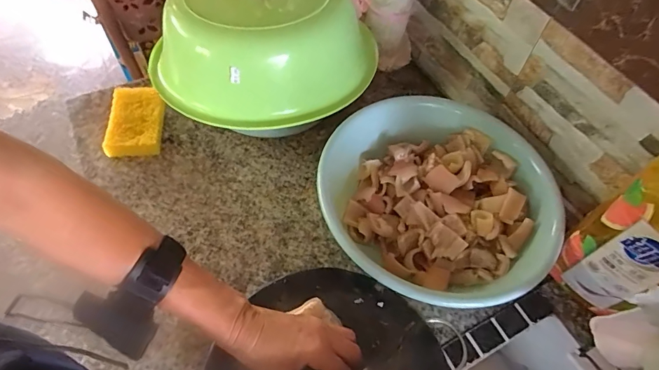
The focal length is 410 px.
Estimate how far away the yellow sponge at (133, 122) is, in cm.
62.2
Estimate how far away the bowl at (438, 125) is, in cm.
53.9
